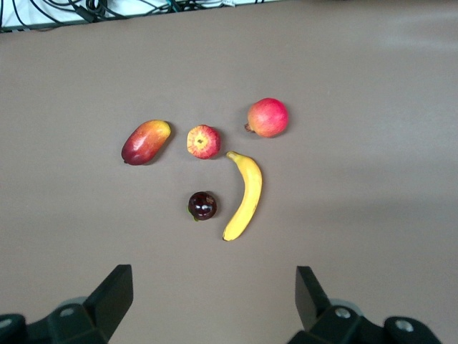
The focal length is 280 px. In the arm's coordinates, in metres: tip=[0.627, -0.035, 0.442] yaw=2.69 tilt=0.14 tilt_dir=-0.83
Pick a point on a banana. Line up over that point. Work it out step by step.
Banana: pixel (247, 196)
Going straight down, the gripper lands at: (253, 198)
Gap right in the picture: about -0.012 m
Gap up in the picture: about 0.004 m
Picture right, in the arm's axes = (cos(yaw), sin(yaw)) = (cos(2.69), sin(2.69)) = (-0.900, 0.436)
Picture up, in the arm's axes = (-sin(yaw), cos(yaw)) = (-0.436, -0.900)
Move = gap right * picture right + gap up * picture up = -0.012 * (-0.900, 0.436) + 0.004 * (-0.436, -0.900) = (0.009, -0.009) m
New position = tip + move = (0.627, -0.035) + (0.009, -0.009) = (0.636, -0.044) m
Length of the move = sqrt(0.009^2 + (-0.009)^2) = 0.013 m
Lined up before moving (within 0.02 m)? 0.013 < 0.02, so yes
